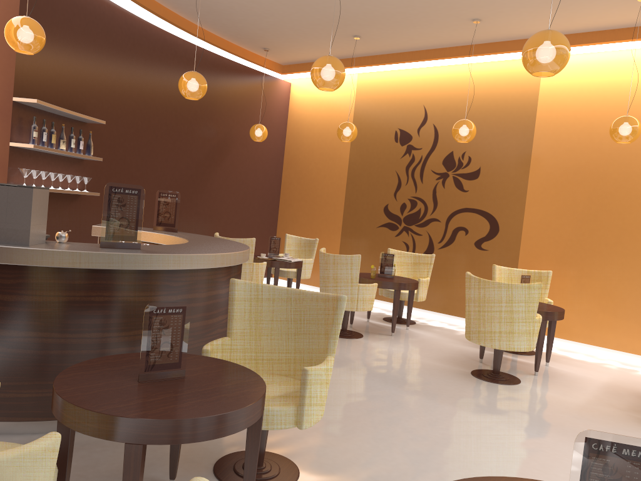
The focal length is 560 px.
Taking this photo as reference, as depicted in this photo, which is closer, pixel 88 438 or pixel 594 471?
pixel 594 471

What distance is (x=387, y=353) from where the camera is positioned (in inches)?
238

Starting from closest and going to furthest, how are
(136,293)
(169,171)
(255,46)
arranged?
(136,293) < (169,171) < (255,46)

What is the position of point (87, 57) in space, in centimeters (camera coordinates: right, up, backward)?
(-278, 218, -662)

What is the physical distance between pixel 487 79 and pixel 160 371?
7135 mm

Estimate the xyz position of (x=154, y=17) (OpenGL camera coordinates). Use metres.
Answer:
(-2.29, 3.07, -7.66)

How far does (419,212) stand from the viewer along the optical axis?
344 inches

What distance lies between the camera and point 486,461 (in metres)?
3.51

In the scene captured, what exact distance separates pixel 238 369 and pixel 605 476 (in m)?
1.70

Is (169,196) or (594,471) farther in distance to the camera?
(169,196)

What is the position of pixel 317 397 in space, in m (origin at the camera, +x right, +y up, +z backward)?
(-0.01, -0.81, -2.88)

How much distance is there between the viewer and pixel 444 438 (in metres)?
3.82

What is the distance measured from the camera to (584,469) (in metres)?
1.34

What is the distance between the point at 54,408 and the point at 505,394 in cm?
399

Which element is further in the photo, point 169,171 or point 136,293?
point 169,171

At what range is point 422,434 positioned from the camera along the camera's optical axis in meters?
3.86

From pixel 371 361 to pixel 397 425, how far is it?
1.67 m

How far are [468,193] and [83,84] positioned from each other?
541cm

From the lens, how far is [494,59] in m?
7.98

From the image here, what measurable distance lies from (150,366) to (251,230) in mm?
7753

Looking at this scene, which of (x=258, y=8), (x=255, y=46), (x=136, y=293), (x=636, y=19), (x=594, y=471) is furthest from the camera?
(x=255, y=46)

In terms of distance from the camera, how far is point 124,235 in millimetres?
3558

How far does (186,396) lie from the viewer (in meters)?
2.22
